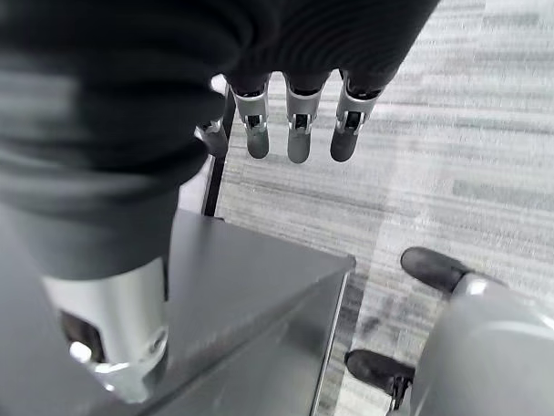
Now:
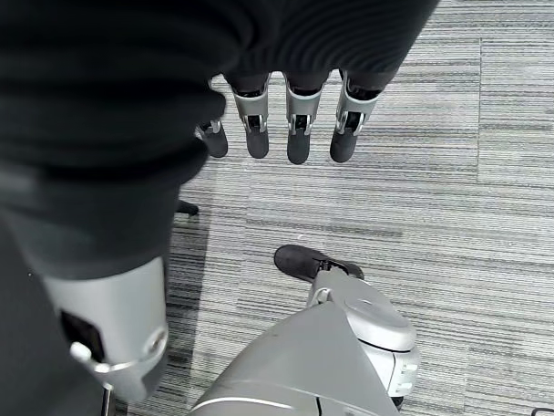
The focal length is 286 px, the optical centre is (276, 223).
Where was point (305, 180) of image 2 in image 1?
[500, 259]
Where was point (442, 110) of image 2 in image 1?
out of view
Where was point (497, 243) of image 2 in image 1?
out of view
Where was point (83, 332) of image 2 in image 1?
on the gripper
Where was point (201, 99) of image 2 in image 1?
on the gripper
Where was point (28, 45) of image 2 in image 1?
on the gripper
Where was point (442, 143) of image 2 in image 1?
out of view
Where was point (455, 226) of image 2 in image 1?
out of view
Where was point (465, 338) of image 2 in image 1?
out of view
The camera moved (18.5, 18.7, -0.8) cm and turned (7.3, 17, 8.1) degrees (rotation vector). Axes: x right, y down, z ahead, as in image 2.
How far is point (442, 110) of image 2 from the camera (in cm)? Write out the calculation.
Match in image 1: out of view, so can't triangulate
Depth by eye ≈ 58.4 cm
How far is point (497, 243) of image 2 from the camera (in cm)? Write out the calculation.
Match in image 1: out of view, so can't triangulate
Depth by eye ≈ 54.6 cm
